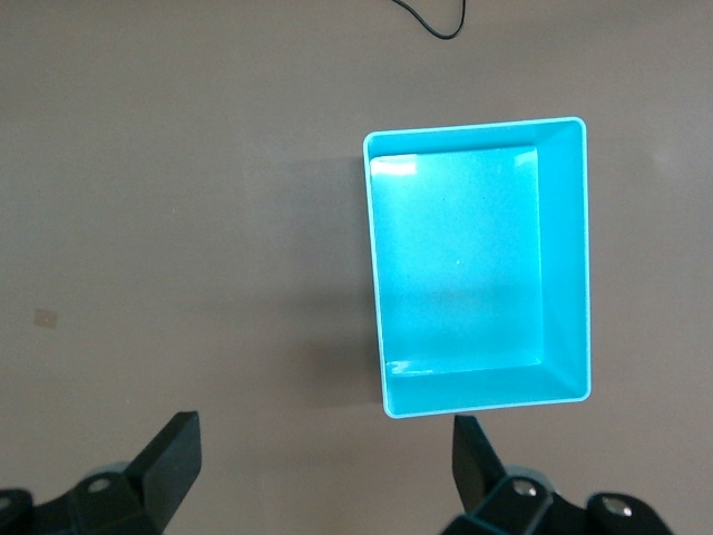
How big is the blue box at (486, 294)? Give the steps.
Real size ≈ 31.6 cm
Edges: (473, 126), (495, 407)
Size in pixels = √((495 - 473)² + (407 - 126)²) = 282 px
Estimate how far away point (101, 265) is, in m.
0.567
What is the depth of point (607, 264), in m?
0.578
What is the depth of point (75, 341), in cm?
57.6
